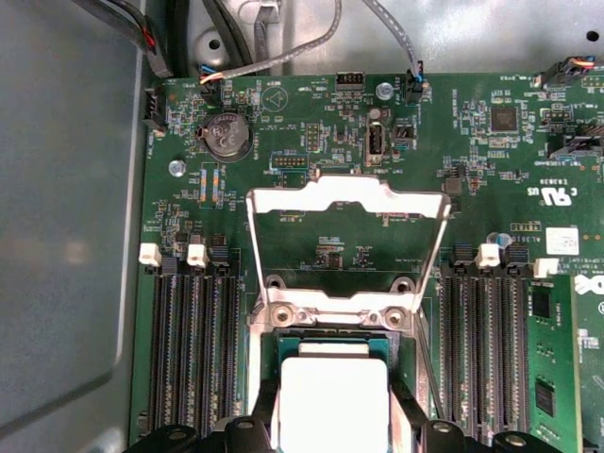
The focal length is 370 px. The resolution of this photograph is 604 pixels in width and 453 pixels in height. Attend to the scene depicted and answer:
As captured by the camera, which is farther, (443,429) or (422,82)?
(422,82)

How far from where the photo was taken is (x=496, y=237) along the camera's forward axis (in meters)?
0.15

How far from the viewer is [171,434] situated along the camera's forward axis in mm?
95

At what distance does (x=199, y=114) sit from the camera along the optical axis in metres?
0.17

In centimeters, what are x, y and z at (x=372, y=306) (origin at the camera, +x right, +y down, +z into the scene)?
(2.8, 3.1, 15.2)

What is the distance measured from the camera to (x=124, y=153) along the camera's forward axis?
0.532ft

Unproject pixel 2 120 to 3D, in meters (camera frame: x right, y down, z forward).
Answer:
(-0.083, -0.031, 0.102)

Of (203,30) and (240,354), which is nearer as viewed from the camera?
(240,354)

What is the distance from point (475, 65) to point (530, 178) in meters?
0.06

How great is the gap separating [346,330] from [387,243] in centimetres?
4.1

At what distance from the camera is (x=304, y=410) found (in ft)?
0.46

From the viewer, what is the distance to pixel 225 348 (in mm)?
161

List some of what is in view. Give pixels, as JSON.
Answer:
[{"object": "cpu cover", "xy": [344, 197]}]

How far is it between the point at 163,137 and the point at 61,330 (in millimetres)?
94

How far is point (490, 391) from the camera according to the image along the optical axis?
15.0cm

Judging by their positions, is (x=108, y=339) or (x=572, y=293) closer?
(x=572, y=293)

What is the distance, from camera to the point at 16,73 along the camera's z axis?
106 mm

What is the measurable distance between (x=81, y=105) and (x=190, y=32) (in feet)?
0.29
